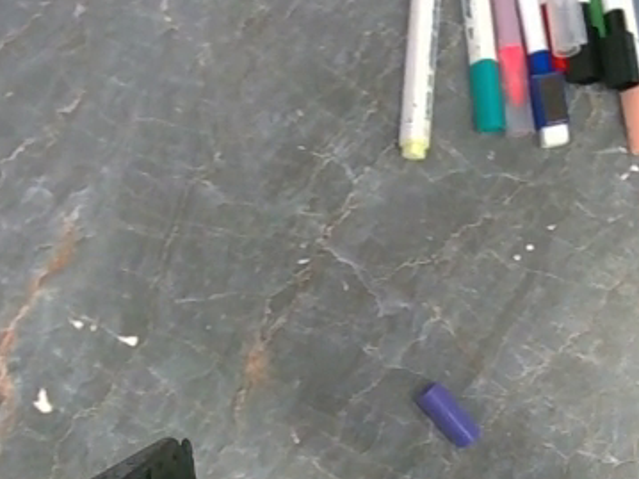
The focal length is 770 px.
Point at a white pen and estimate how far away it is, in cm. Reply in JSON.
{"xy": [415, 134], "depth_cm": 33.8}
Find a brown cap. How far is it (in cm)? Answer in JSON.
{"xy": [636, 98], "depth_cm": 34.3}
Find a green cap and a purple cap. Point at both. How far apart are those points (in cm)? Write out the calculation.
Green cap: pixel (483, 72), depth ≈ 34.0 cm
Purple cap: pixel (436, 401), depth ≈ 34.3 cm
Difference in the image plane ≈ 14.7 cm
Depth difference = 34.3 - 34.0 = 0.3 cm
Total distance = √(difference in the image plane² + depth difference²) = √(14.7² + 0.3²) = 14.7 cm
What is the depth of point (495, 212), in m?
0.35
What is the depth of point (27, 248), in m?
0.34
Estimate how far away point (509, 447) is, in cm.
35.1
